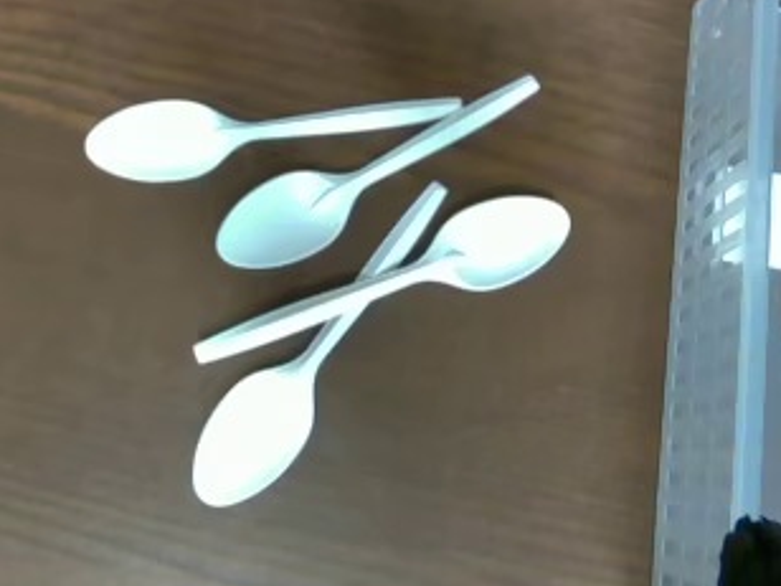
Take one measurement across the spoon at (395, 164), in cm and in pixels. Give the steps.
Physical span ≈ 15.3 cm
Endpoints: (218, 253), (515, 105)
Span in the image = sqrt((515 - 218)^2 + (253 - 105)^2) = 332 px
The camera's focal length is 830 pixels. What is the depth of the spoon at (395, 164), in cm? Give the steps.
Distance from the camera = focal length * physical span / span in the image = 830 * 15.3 / 332 = 38.2 cm
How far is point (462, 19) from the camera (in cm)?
39.0
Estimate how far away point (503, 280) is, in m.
0.36
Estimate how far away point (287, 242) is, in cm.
35.3
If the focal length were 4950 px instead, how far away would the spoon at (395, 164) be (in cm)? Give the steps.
Distance from the camera = focal length * physical span / span in the image = 4950 * 15.3 / 332 = 228.1 cm
